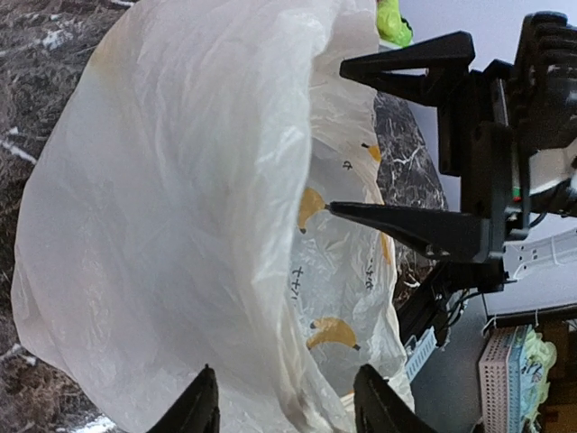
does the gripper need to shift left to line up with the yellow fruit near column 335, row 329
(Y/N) N
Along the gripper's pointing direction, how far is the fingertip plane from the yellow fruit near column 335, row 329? 14.3 cm
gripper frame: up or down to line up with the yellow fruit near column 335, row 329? down
